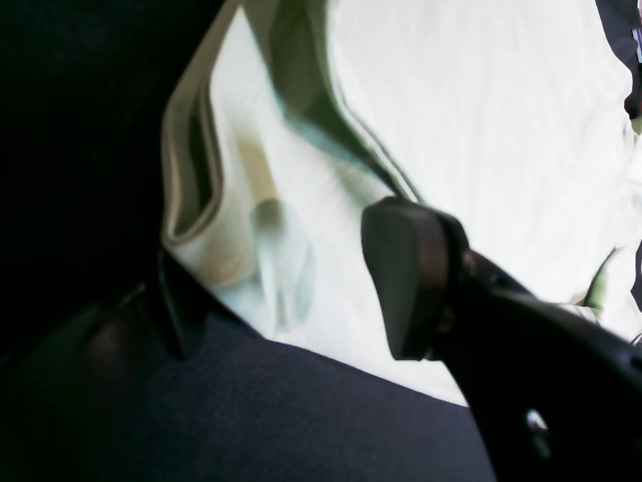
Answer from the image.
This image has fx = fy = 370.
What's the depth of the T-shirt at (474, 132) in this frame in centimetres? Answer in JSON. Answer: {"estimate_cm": 22.0}
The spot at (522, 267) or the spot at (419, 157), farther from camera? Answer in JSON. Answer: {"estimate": "spot at (522, 267)"}
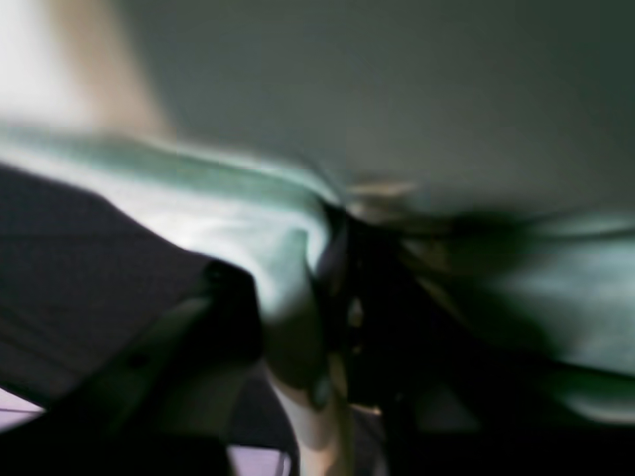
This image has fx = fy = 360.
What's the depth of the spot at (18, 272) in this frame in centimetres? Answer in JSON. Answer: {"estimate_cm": 16.9}
